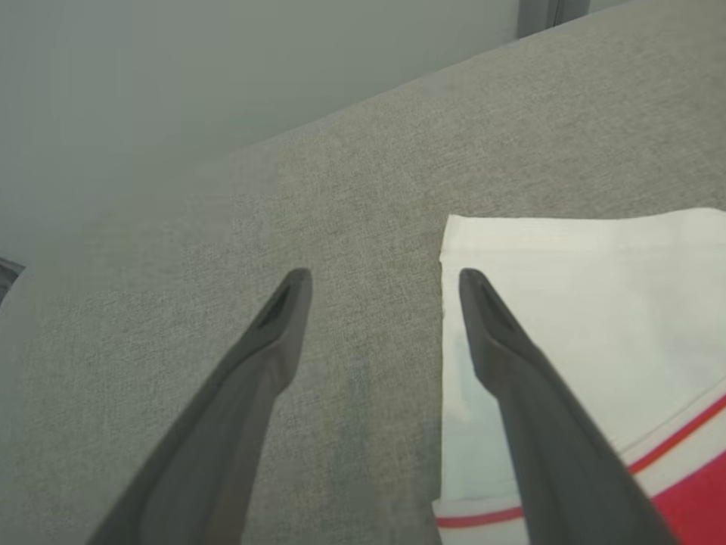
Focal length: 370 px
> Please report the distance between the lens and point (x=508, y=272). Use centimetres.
It's 16.7 centimetres away.
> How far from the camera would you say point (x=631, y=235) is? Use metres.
Roughly 0.159 metres from the viewpoint.
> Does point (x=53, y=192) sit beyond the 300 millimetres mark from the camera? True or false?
True.
